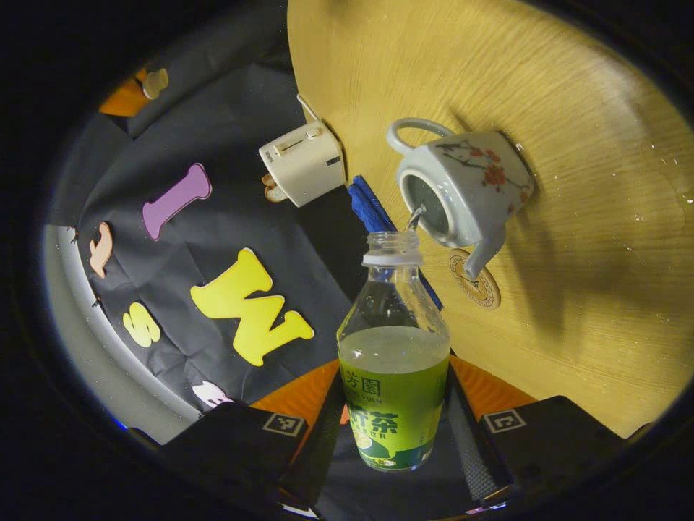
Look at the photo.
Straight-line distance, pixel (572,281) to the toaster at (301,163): 42.4 cm.
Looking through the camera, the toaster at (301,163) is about 37.9 cm away.
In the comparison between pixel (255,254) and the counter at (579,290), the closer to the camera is the counter at (579,290).
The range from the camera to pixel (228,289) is 61.2 cm.
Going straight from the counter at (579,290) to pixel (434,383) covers 12.7 cm.
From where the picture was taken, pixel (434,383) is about 8.9 cm away.
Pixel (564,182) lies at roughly 7.4 cm from the camera.
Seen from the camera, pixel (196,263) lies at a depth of 60.4 cm.
